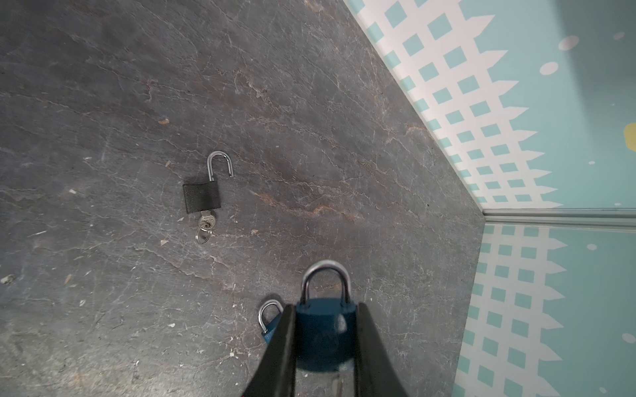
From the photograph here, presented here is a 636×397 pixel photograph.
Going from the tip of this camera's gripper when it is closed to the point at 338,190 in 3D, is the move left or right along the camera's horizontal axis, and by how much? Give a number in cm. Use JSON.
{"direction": "right", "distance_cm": 2.6}

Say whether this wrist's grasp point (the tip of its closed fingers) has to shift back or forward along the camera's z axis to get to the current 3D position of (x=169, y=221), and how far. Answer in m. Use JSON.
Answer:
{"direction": "forward", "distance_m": 0.126}

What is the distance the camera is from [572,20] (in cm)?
30.6

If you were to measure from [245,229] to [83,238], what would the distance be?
13.3cm

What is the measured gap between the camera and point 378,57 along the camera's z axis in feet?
1.37

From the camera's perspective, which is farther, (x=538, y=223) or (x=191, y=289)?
(x=538, y=223)

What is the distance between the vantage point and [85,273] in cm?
18.6

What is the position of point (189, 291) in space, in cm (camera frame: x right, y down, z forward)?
(-13.5, 9.5, 22.7)

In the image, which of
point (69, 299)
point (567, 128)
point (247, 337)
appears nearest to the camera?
point (69, 299)

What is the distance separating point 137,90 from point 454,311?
68.0 cm

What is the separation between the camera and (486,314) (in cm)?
57.4

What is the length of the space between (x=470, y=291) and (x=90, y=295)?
71.5cm

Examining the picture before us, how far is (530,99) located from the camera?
404 millimetres

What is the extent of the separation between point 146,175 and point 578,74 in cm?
60.8

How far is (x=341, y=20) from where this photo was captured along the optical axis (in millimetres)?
367

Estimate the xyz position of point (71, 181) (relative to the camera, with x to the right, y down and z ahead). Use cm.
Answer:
(-20.9, -0.8, 18.5)

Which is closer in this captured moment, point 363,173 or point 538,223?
point 363,173

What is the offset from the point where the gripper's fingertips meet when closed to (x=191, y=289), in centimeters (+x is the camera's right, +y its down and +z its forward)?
(-13.3, 4.3, 13.4)

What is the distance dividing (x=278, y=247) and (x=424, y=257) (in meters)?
0.33

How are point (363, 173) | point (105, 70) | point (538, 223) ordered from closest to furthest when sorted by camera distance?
1. point (105, 70)
2. point (363, 173)
3. point (538, 223)

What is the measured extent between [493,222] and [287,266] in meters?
0.68

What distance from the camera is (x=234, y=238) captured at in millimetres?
255

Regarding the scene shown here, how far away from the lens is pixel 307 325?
0.263 feet

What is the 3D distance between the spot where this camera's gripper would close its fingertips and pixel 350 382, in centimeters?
31.8

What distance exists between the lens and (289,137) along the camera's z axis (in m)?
0.30

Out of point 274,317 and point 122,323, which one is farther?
point 274,317

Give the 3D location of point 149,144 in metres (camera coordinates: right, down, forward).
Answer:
(-0.168, -0.043, 0.215)
